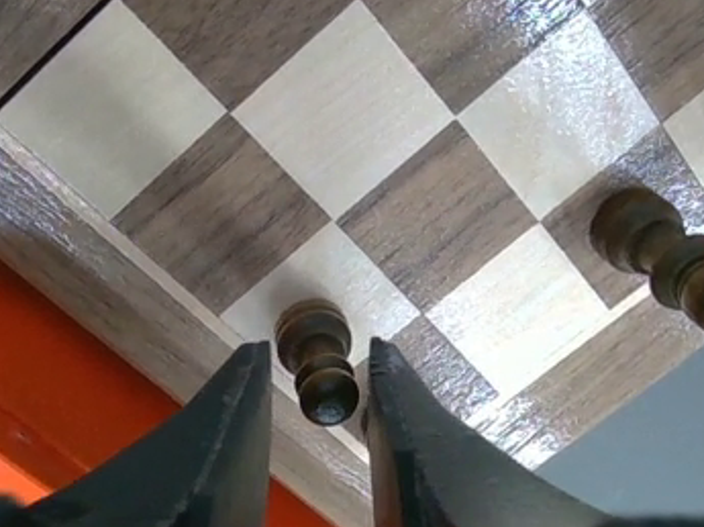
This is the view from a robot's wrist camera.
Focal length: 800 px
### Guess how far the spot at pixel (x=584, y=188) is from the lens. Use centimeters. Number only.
16.4

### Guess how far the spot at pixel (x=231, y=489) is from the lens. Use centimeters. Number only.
8.4

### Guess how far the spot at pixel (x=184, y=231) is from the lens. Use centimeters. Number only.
15.2

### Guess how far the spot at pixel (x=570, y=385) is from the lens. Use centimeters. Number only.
18.7

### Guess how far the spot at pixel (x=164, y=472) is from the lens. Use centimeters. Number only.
8.3

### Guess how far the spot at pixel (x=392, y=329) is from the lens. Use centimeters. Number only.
17.1

